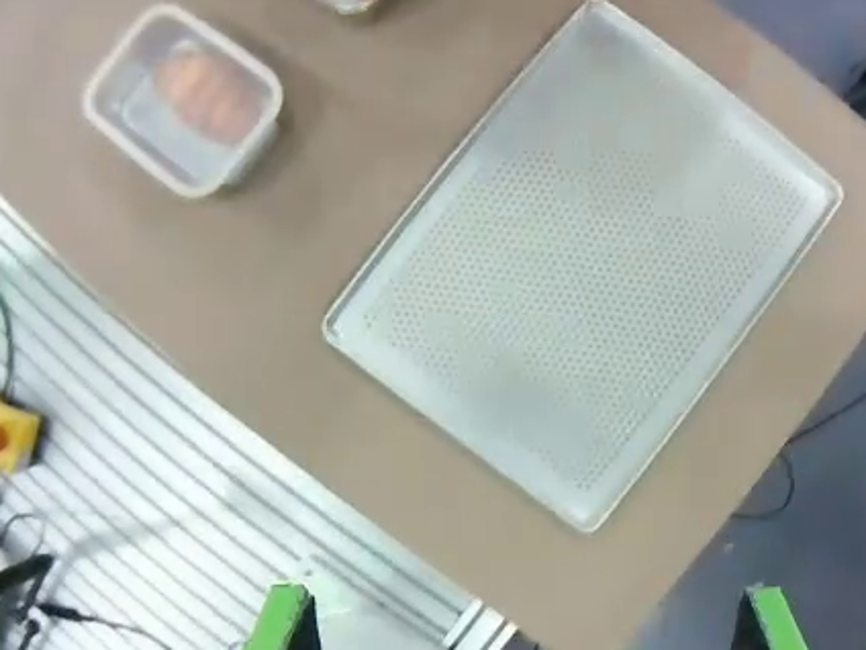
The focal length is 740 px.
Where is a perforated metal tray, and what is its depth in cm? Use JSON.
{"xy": [560, 293], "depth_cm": 65.1}
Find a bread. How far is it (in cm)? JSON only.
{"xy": [203, 84], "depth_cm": 58.7}
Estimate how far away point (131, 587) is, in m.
0.796
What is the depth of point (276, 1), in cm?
63.0
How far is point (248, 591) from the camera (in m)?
0.798
